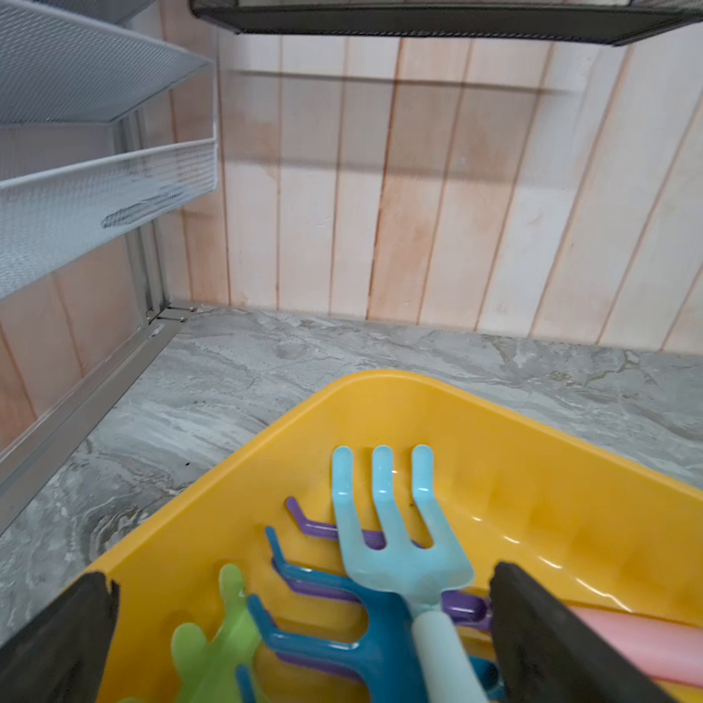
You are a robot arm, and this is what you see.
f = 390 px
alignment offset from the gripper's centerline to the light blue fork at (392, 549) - Right: 5.0 centimetres, down: 9.2 centimetres.
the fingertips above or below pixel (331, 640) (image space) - Above.
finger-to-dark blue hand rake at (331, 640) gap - 11.3 centimetres.
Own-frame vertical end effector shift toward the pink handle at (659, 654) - Down.
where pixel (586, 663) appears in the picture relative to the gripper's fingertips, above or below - Below.
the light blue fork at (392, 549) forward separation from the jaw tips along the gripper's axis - 8.3 centimetres.
